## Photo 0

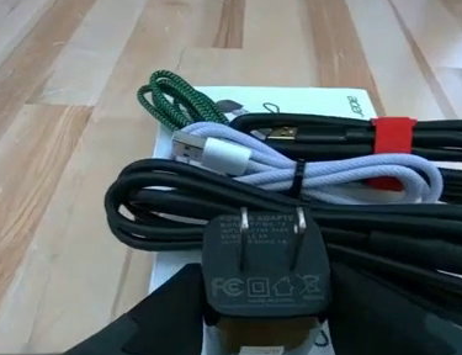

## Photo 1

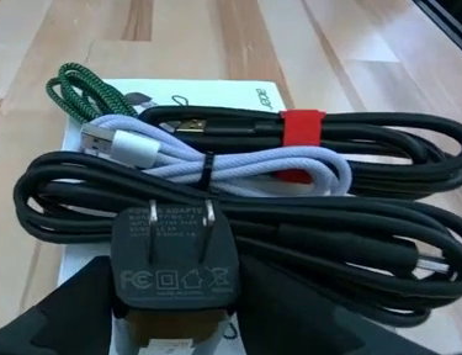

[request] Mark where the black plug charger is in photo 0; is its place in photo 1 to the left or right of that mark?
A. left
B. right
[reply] A
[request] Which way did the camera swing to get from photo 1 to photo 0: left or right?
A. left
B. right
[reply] A
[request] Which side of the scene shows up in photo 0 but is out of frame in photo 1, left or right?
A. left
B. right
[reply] A
